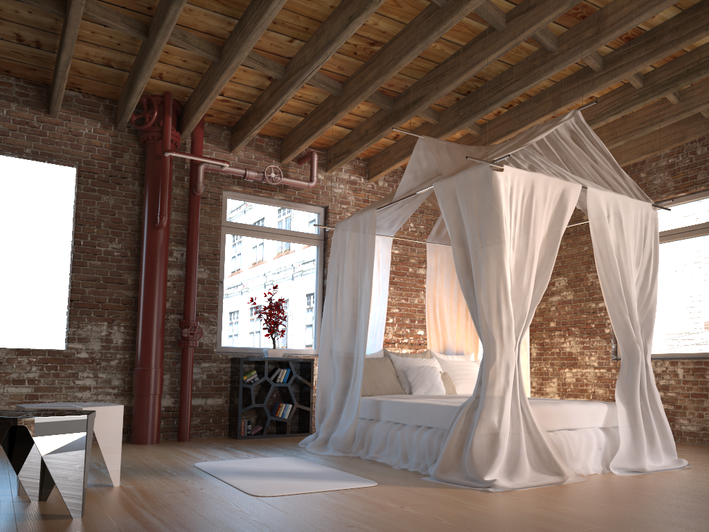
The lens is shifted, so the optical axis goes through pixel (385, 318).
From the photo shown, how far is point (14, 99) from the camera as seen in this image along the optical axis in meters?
5.63

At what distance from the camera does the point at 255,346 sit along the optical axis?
22.4 feet

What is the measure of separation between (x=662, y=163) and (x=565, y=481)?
4.44 m

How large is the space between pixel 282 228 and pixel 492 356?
3.86 metres

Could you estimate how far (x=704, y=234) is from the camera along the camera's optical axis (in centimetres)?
651

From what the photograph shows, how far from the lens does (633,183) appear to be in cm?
488

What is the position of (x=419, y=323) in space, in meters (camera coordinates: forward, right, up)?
(7.96, 0.46, -0.06)

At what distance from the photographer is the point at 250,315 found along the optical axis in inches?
269

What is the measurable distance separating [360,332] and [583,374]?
142 inches

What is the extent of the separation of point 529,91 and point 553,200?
2.19 m

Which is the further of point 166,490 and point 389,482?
point 389,482

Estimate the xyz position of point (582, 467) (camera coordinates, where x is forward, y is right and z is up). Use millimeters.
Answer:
(4355, 1414, -1057)

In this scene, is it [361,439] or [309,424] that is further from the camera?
[309,424]

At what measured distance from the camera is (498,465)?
12.4ft

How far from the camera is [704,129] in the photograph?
6.44 m

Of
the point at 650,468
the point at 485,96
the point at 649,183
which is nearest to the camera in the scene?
the point at 650,468

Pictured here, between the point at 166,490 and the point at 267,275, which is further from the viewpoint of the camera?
the point at 267,275

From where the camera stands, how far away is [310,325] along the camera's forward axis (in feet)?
23.7

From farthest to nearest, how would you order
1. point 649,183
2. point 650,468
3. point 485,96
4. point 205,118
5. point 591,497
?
point 649,183 → point 205,118 → point 485,96 → point 650,468 → point 591,497

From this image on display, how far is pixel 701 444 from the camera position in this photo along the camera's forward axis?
6.31 metres

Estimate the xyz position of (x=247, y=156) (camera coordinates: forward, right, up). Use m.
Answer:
(6.83, -1.54, 1.82)

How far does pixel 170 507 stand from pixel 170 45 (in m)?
3.92

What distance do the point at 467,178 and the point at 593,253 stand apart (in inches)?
156
